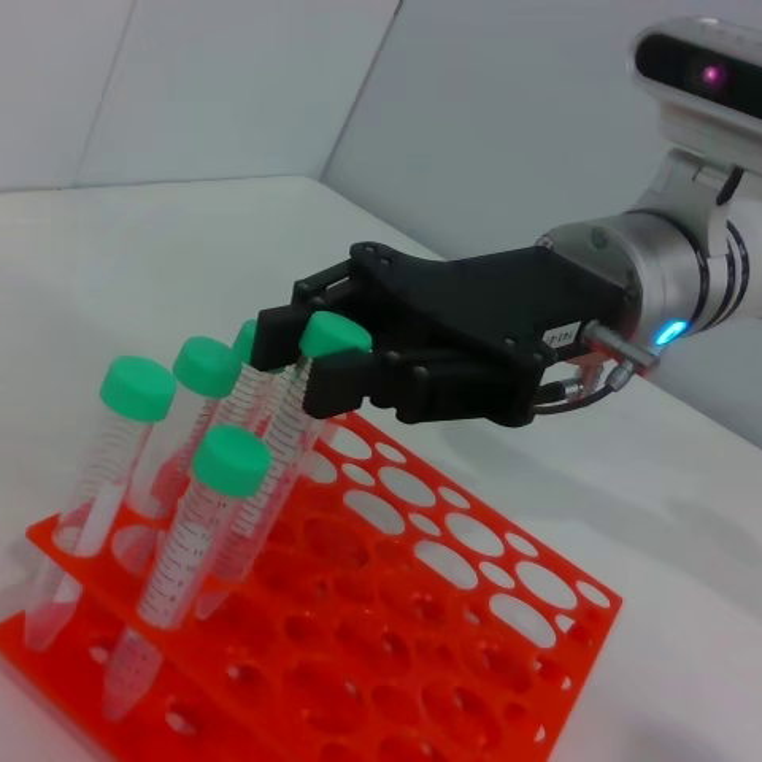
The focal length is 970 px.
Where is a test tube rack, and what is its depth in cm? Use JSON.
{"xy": [348, 654], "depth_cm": 32.7}
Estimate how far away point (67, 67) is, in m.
0.64
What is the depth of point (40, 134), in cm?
65.4
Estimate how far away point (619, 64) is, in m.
0.90
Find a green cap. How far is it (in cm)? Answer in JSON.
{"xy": [232, 456], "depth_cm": 27.3}
